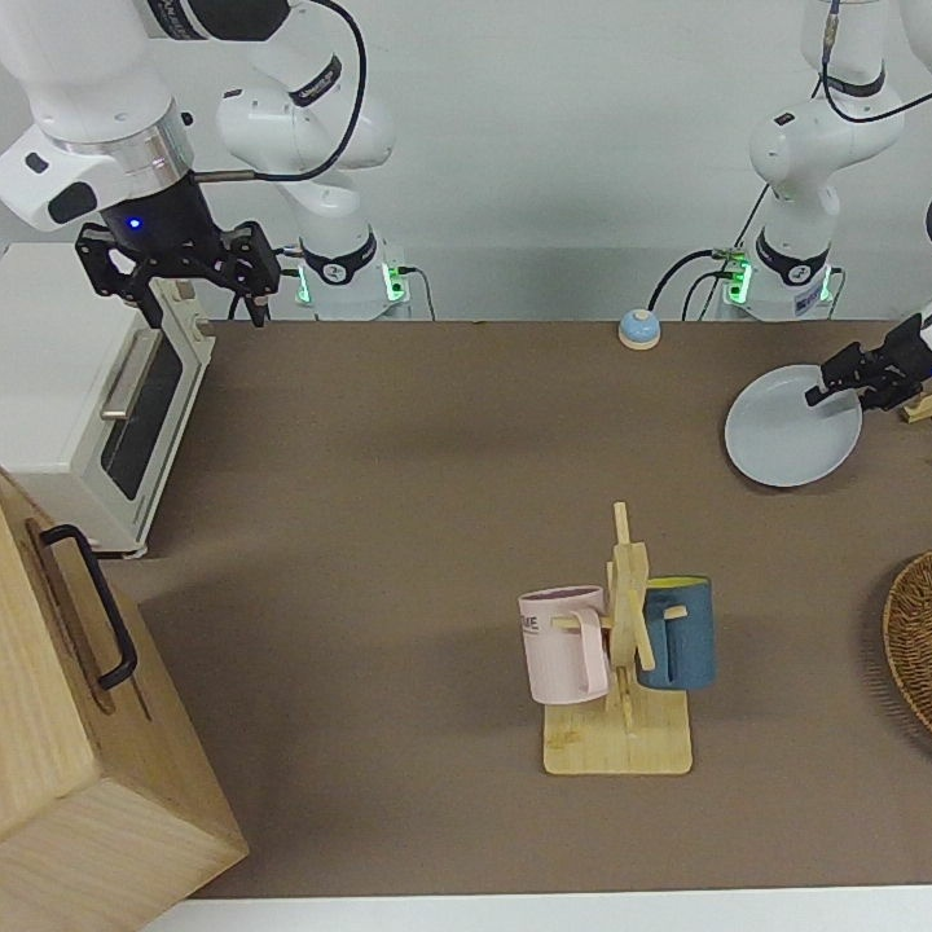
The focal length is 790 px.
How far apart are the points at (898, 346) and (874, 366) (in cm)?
3.8
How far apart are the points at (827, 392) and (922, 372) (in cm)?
11.5
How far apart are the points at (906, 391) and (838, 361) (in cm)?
12.1
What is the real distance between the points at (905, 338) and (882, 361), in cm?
3.8
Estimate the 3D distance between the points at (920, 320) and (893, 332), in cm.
3.3
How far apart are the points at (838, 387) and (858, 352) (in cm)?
5.7
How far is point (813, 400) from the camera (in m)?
1.03
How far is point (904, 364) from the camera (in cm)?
95.4
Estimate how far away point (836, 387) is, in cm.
100.3
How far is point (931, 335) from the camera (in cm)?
87.8
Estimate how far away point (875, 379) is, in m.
0.99
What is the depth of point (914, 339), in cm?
94.2
